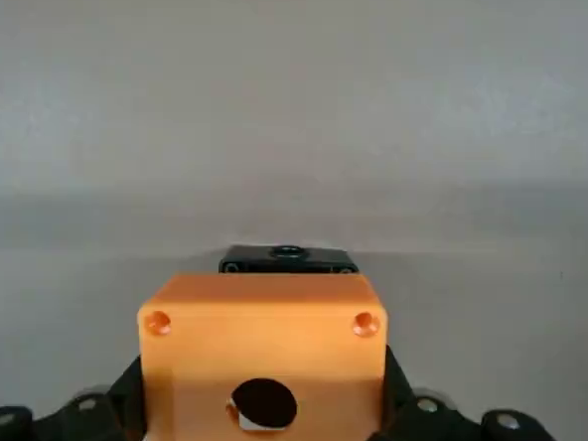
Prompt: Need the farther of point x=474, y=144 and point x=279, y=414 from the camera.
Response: point x=474, y=144

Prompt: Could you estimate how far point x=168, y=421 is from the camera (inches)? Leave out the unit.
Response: 4.7

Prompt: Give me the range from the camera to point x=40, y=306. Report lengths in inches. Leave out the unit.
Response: 8.8

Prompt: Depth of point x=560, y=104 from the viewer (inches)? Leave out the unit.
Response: 8.5

